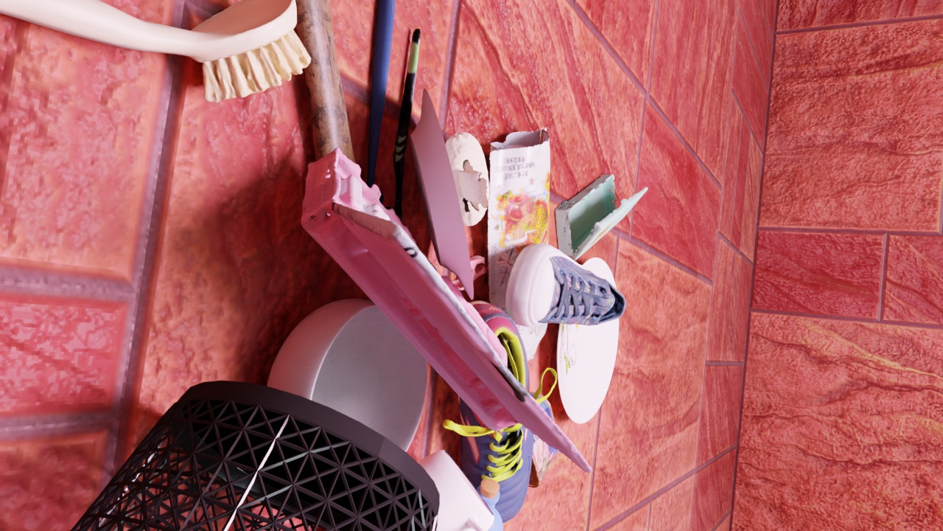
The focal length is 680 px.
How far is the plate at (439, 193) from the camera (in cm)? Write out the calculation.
Edge pixels: (423, 92), (468, 297)
True size across the line of sight ≈ 17.0 cm
Apparent size = sqrt((468 - 423)^2 + (297 - 92)^2) = 210 px
Distance = focal length * true size / apparent size = 680 * 17.0 / 210 = 55.0 cm
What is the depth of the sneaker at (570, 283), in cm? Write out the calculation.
Edge pixels: (505, 297), (624, 298)
True size across the line of sight ≈ 13.0 cm
Apparent size = sqrt((624 - 505)^2 + (298 - 297)^2) = 119 px
Distance = focal length * true size / apparent size = 680 * 13.0 / 119 = 74.3 cm
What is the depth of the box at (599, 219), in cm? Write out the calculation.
Edge pixels: (568, 256), (646, 187)
True size across the line of sight ≈ 14.4 cm
Apparent size = sqrt((646 - 568)^2 + (256 - 187)^2) = 104 px
Distance = focal length * true size / apparent size = 680 * 14.4 / 104 = 94.2 cm
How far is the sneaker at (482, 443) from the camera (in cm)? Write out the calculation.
Edge pixels: (475, 302), (502, 526)
True size across the line of sight ≈ 22.0 cm
Apparent size = sqrt((502 - 475)^2 + (526 - 302)^2) = 226 px
Distance = focal length * true size / apparent size = 680 * 22.0 / 226 = 66.2 cm
